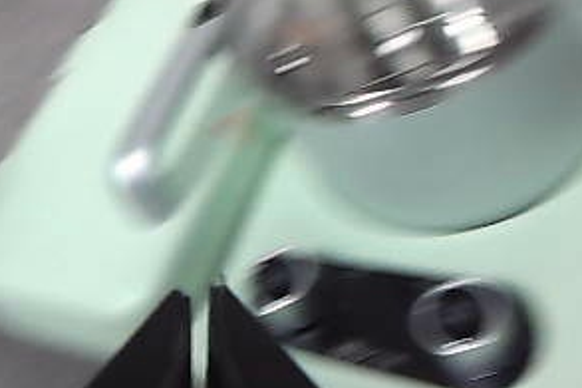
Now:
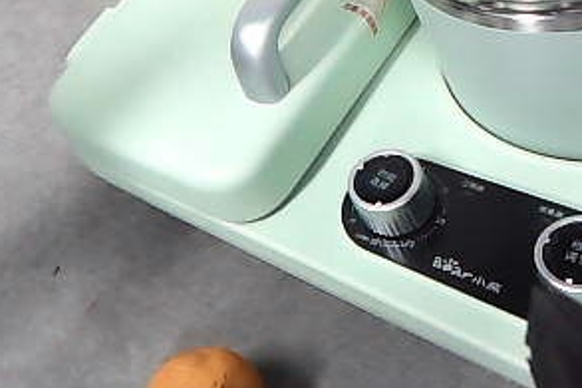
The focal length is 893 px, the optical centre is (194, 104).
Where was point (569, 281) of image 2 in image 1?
[450, 343]
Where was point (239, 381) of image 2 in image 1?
out of view
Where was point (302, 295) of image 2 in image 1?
out of view
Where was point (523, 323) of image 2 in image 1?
out of view
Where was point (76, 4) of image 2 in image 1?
out of view
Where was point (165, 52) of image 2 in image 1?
[56, 197]
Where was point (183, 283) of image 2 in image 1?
out of view
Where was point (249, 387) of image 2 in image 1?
out of view
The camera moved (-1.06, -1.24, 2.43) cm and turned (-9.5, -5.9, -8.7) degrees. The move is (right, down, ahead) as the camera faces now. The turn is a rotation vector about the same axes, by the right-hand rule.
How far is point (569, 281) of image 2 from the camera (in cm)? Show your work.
In image 1: (450, 343)
Lens distortion: small
Without the rotation = (450, 343) rotated by (9.5, 5.9, 8.7) degrees = (514, 238)
Parallax in x = 514 − 569 = -55 px
Pixels from centre = 514 − 194 = 320 px
Depth = (focal length × move right − pixels from centre × move ahead) ÷ parallax = (893 × (-1.06) − 320 × 2.43) ÷ (-55) = (-946.58 − 777.6) ÷ (-55) = -1724.18 ÷ (-55) = 31.3 cm
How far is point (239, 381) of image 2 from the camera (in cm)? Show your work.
In image 1: out of view, so can't triangulate
Depth by eye ≈ 39.6 cm
